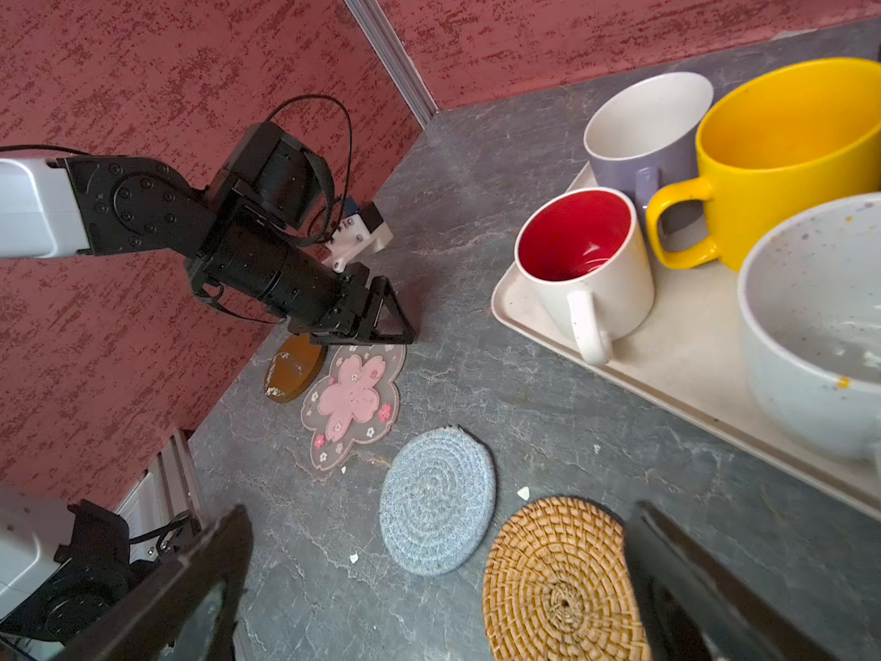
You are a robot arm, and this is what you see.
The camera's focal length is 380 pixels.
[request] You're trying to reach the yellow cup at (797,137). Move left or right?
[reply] Right.
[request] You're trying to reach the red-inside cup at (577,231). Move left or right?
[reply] Right.
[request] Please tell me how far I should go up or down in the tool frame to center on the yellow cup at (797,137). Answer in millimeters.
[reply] 70 mm up.
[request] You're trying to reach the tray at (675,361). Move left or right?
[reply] Right.
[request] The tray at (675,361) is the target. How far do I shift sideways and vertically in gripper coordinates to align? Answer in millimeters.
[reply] 171 mm right / 61 mm down.
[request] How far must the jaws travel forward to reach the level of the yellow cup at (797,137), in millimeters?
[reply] Roughly 197 mm.
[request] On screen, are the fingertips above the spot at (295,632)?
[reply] Yes.
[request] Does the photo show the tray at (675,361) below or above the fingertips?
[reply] Above.
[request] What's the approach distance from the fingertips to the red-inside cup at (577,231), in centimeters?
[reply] Roughly 23.8 cm.
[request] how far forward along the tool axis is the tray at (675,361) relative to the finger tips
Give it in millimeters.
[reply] Roughly 158 mm.
